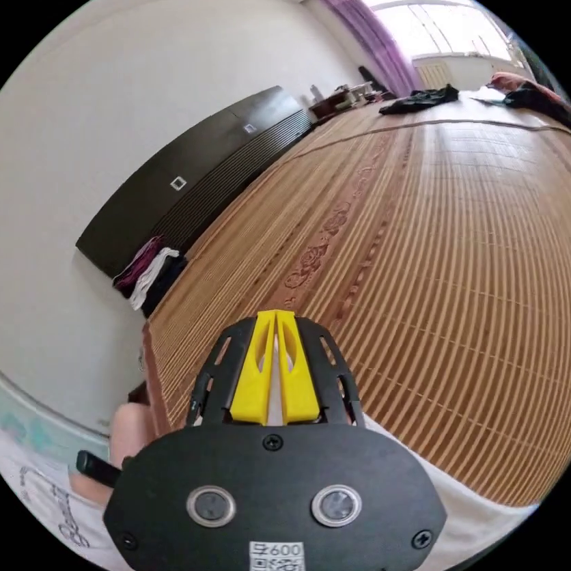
range to the surface at (205, 336)	18.6 in
the surface at (219, 308) distance to camera	20.4 in
point-to-point distance the surface at (146, 234)–the surface at (443, 268)	60.8 in
viewer distance to the surface at (443, 268)	9.3 in
real distance the surface at (219, 308) to the surface at (436, 246)	20.6 in
larger camera distance the surface at (424, 225) or the surface at (365, 203)	The surface at (365, 203)
